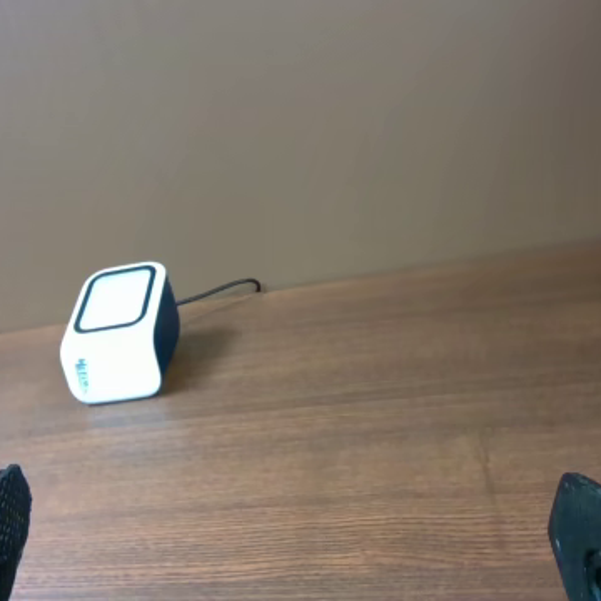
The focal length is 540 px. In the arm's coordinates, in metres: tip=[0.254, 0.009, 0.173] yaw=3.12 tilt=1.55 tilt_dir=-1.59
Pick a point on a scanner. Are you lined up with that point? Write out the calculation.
Scanner: pixel (117, 334)
Spot straight below the gripper: below the picture
Error right in the picture ~ -0.182 m
Error up in the picture ~ 0.343 m
Picture right, in the arm's axes = (cos(yaw), sin(yaw)) = (cos(3.12), sin(3.12)) = (-1.000, 0.022)
Picture up, in the arm's axes = (-sin(yaw), cos(yaw)) = (-0.022, -1.000)
Move = error right * picture right + error up * picture up = -0.182 * (-1.000, 0.022) + 0.343 * (-0.022, -1.000) = (0.174, -0.347) m
Goal = tip + move = (0.254, 0.009) + (0.174, -0.347) = (0.428, -0.338) m
Length of the move = sqrt(0.174**2 + (-0.347)**2) = 0.388 m
Lined up (within 0.02 m)? 0.388 >= 0.02, so no
